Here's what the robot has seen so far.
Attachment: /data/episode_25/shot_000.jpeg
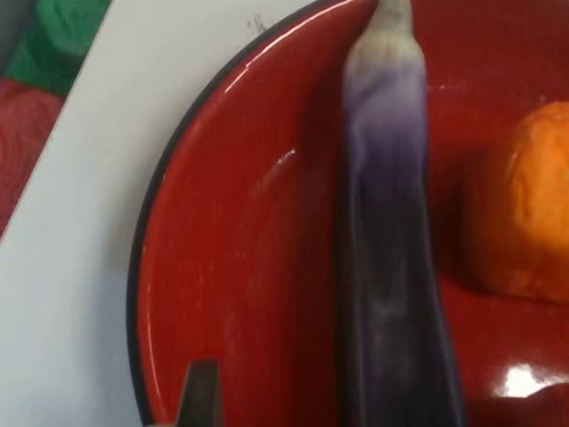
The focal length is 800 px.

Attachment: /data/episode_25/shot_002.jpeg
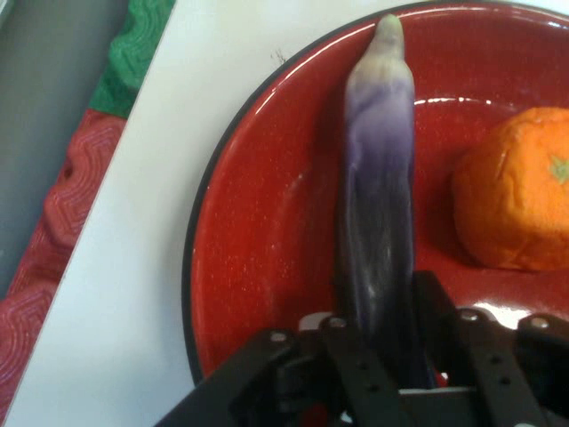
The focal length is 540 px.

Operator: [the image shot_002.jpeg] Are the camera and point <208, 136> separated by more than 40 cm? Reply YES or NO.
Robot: NO
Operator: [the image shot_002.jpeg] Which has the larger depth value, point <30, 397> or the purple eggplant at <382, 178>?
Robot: point <30, 397>
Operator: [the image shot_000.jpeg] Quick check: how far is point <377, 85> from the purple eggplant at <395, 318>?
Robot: 8.0 cm
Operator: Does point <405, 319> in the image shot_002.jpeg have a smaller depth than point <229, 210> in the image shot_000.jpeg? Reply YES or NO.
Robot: YES
